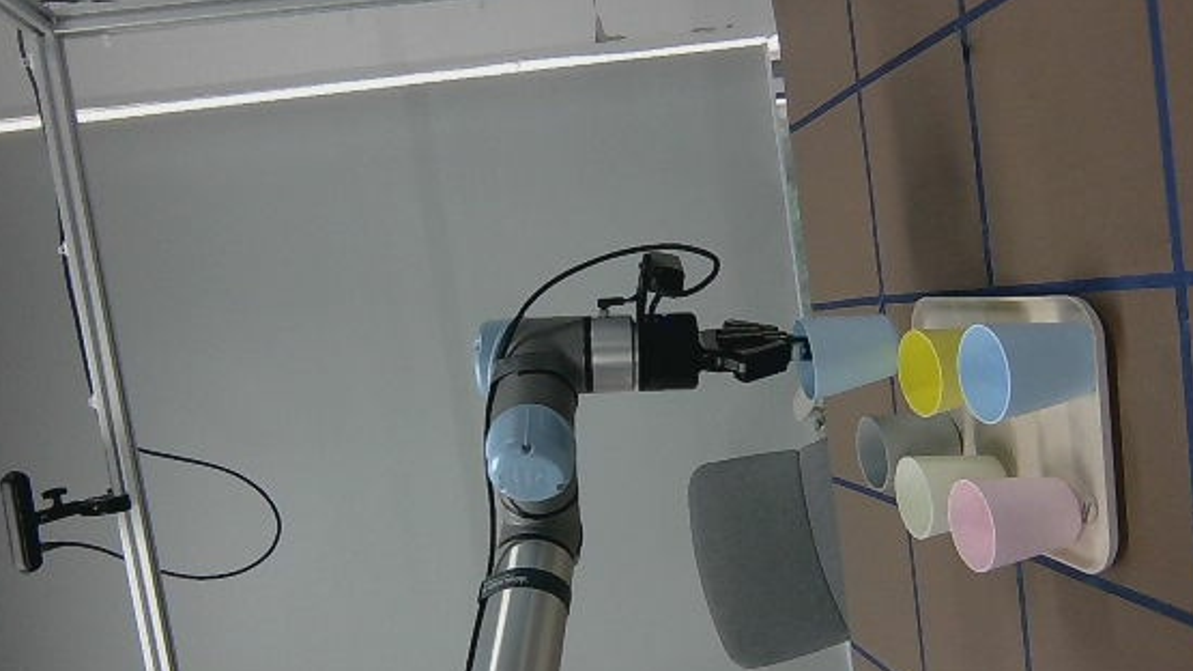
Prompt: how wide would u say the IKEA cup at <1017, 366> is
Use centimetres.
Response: 6.6

